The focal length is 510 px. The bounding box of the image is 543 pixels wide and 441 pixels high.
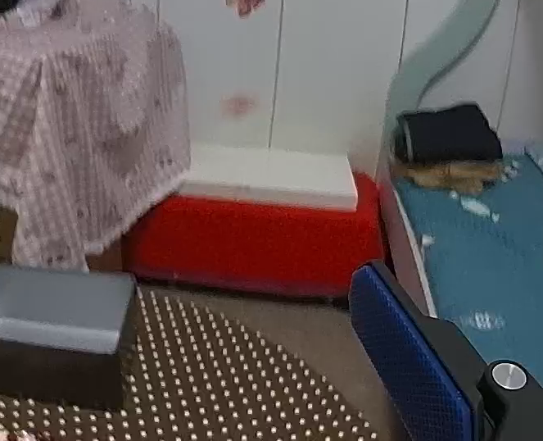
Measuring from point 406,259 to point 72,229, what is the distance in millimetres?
798

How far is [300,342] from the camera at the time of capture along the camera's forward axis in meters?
1.48

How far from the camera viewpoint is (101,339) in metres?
0.43

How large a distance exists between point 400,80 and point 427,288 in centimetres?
77.3

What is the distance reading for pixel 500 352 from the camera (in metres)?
0.87

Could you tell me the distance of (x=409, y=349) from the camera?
0.10m

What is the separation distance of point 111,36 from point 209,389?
0.99 metres

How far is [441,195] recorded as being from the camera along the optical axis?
1.40 meters

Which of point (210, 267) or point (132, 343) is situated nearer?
point (132, 343)

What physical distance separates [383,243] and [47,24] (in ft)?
3.94

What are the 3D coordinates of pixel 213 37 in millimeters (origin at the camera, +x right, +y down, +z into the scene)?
(-176, -587, 1553)

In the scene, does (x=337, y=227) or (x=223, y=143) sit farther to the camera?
(x=223, y=143)

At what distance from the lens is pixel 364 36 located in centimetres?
153.3

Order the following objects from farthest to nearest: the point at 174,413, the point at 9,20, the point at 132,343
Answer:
the point at 9,20
the point at 132,343
the point at 174,413

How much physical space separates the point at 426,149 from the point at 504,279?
481 millimetres

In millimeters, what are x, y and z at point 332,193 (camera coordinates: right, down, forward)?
(176, -75, 1462)

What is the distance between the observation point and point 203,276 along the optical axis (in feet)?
5.10

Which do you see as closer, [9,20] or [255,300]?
[9,20]

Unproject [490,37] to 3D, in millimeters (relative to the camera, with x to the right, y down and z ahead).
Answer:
(756, -554, 1498)

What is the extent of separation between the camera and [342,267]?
1.51m

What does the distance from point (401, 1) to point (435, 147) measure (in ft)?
1.57

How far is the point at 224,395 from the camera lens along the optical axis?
0.40 meters

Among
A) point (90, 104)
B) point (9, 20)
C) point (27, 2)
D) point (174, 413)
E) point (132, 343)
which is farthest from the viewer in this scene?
point (27, 2)
